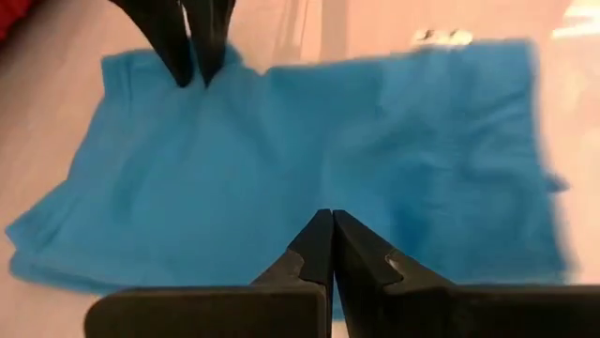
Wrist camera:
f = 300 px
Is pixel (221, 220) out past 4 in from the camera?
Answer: Yes.
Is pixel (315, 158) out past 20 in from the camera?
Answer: No.
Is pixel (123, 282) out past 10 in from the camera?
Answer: No.
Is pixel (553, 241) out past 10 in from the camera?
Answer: No.
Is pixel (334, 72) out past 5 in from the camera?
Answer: Yes.
